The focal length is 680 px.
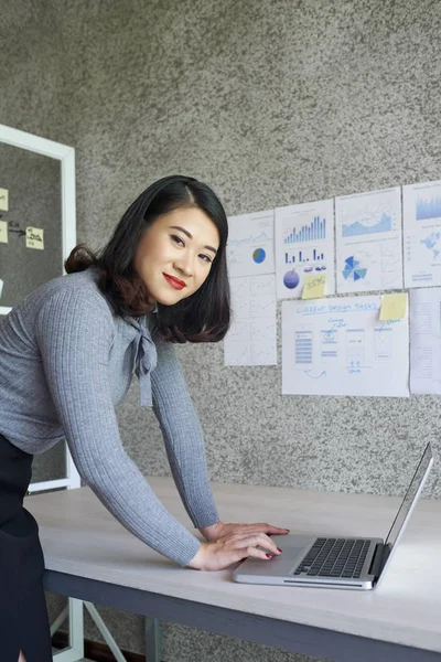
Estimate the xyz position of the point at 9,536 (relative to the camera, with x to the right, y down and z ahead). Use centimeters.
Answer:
(-34, 33, 109)

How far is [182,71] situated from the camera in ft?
7.09

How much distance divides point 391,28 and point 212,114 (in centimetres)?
59

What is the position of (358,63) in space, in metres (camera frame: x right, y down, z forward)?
(0.37, -0.71, 1.80)

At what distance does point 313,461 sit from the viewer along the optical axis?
6.07 ft

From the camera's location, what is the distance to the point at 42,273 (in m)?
2.32

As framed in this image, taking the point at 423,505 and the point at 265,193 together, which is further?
the point at 265,193

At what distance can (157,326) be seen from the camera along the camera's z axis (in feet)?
4.58

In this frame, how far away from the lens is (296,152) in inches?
75.0

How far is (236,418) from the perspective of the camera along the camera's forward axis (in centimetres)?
201

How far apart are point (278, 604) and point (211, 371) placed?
4.02 ft

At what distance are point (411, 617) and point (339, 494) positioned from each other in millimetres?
963

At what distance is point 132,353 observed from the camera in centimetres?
126

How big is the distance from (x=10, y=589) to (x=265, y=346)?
3.47 ft

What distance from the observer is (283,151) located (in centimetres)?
193

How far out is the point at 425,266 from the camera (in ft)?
5.52

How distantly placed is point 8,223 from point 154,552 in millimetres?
1408

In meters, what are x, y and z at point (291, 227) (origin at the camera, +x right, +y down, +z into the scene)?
(0.20, -0.29, 1.91)

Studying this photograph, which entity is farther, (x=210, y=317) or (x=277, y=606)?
(x=210, y=317)

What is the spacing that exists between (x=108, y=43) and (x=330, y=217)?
43.5 inches

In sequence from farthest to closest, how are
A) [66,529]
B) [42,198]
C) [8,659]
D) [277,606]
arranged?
[42,198]
[66,529]
[8,659]
[277,606]

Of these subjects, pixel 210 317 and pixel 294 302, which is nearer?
pixel 210 317

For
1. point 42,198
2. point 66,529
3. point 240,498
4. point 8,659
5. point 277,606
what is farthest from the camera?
point 42,198
